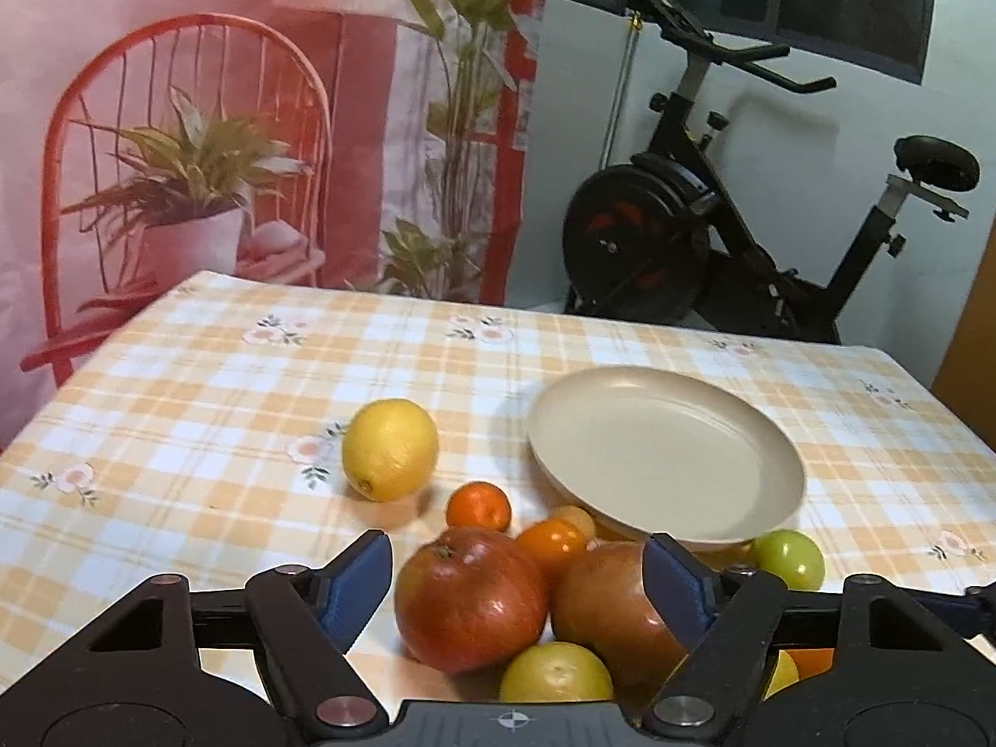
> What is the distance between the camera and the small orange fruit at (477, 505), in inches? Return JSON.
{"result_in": 11.7}
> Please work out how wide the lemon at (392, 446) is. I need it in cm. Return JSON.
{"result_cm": 5.4}
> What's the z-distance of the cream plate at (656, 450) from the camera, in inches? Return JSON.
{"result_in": 15.7}
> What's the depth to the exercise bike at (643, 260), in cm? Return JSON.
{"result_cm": 146.4}
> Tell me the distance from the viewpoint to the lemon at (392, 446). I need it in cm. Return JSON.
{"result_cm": 30.5}
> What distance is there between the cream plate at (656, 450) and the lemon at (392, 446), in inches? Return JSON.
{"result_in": 7.6}
